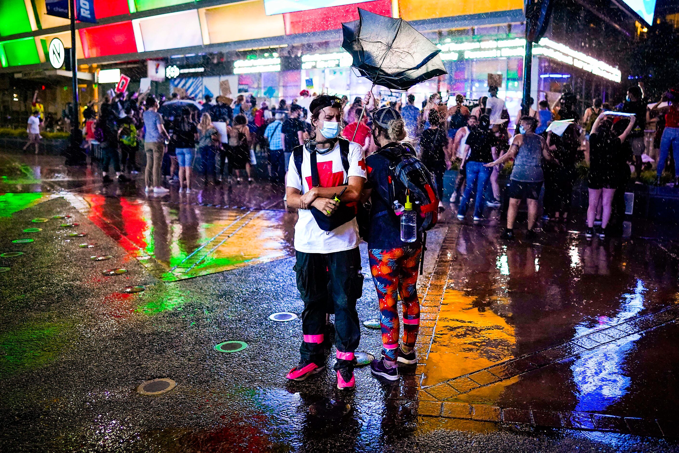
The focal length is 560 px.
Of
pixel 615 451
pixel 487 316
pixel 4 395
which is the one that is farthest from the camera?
pixel 487 316

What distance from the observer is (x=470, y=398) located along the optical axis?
3.87 metres

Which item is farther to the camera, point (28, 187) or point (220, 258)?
point (28, 187)

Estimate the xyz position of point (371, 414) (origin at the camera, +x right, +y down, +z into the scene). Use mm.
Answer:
(210, 1234, 3682)

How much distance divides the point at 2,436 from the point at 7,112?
44.8 meters

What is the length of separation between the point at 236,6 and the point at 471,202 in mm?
15353

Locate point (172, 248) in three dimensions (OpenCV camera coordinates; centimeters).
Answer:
(-243, 32, 818)

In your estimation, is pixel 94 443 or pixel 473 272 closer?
pixel 94 443

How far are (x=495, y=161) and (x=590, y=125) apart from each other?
534 centimetres

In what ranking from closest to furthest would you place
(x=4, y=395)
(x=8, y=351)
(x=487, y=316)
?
(x=4, y=395), (x=8, y=351), (x=487, y=316)

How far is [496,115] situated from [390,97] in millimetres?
2850

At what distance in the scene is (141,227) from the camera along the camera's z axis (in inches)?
379

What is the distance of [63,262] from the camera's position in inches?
293

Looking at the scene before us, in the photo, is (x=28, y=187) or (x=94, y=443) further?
(x=28, y=187)

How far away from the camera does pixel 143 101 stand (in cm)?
2075

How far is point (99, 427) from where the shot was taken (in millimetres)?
3486

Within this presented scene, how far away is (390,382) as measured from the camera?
415 centimetres

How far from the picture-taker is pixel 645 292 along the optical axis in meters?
6.38

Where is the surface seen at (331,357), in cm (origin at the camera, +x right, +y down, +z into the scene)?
(-6, 109, 465)

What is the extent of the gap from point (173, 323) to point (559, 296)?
13.6 ft

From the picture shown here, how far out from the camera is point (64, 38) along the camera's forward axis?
108 ft

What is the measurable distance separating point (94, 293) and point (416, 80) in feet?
13.7

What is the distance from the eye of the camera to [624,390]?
4004mm
